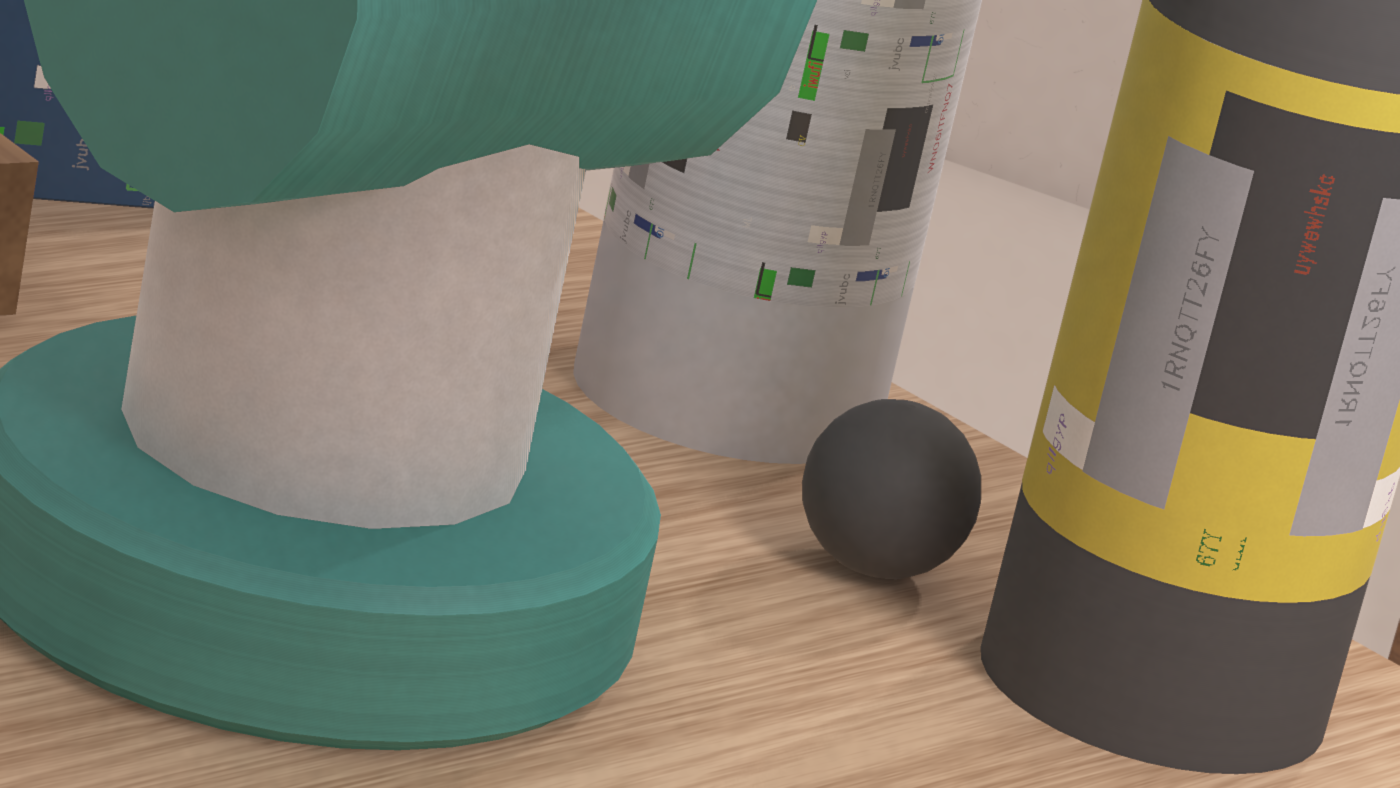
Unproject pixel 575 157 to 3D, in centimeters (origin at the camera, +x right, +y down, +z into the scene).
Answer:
(-2.4, -4.6, 77.8)

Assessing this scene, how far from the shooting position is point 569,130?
76.5 centimetres

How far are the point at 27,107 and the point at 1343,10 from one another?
0.36 m

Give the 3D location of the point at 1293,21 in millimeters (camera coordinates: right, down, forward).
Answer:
(115, -72, 781)

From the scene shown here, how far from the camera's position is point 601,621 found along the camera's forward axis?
2.600 feet

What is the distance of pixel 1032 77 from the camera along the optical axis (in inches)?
159.11

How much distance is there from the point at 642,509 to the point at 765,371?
0.13 m

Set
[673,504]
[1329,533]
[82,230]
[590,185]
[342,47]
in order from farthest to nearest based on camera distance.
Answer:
[590,185] → [82,230] → [673,504] → [1329,533] → [342,47]

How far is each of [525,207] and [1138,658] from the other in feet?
0.54

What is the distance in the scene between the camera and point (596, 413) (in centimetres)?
95.4

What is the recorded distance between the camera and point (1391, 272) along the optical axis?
801 millimetres

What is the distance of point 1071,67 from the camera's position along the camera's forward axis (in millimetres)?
4020

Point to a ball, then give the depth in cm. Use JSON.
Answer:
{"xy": [891, 488], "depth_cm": 87.4}

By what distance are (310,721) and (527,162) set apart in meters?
0.11

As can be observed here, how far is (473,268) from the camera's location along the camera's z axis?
0.77 metres

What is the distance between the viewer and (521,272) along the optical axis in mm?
777

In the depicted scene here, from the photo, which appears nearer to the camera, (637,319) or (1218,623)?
(1218,623)

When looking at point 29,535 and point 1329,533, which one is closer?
point 29,535
